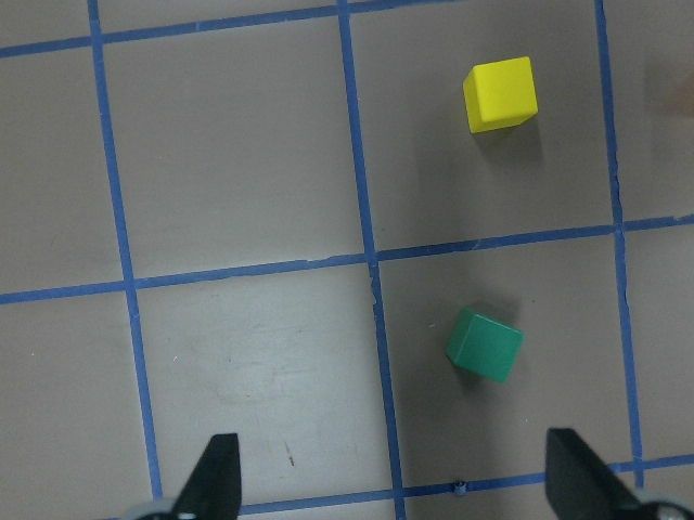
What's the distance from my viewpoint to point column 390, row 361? 49.5 cm.
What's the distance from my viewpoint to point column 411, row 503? 50.2 cm.
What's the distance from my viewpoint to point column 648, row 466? 49.9 cm.
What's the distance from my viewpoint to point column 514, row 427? 49.7 cm.
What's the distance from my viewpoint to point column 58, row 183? 48.8 cm.
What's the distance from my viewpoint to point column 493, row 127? 46.8 cm.
